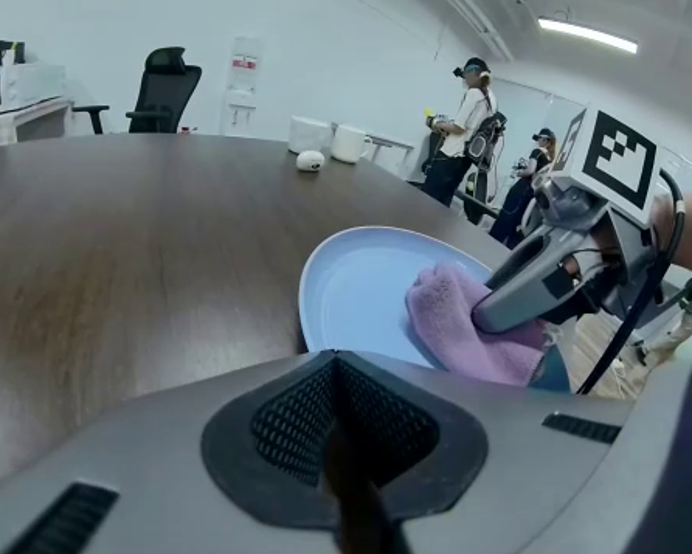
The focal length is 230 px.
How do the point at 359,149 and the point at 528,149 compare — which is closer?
the point at 359,149

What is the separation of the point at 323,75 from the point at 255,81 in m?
0.791

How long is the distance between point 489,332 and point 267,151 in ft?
1.917

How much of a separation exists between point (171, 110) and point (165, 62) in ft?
1.159

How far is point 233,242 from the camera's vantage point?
0.221 metres

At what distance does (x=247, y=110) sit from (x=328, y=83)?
3.263ft

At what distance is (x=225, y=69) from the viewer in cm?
149.2

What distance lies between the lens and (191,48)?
1219mm

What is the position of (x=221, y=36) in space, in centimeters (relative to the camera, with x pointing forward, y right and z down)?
(128.0, -112.4, -215.0)

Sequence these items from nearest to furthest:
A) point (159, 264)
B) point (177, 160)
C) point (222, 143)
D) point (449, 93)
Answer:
point (159, 264) < point (177, 160) < point (222, 143) < point (449, 93)

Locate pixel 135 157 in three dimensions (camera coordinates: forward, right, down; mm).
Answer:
(293, -378, -202)

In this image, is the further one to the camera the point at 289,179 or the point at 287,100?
the point at 287,100

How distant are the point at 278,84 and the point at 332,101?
68.0 cm

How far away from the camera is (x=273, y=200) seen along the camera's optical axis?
0.316m

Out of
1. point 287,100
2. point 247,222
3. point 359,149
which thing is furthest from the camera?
point 287,100

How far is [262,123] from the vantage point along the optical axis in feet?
6.492

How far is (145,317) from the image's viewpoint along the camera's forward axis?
131 mm

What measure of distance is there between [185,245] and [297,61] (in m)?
2.724

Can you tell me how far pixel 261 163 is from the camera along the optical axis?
425mm

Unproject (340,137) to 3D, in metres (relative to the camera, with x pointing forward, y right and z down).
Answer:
(0.596, -0.012, -0.399)

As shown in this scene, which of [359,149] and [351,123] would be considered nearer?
[359,149]

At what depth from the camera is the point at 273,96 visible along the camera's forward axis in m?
1.883

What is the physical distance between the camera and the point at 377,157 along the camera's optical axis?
285.8 centimetres
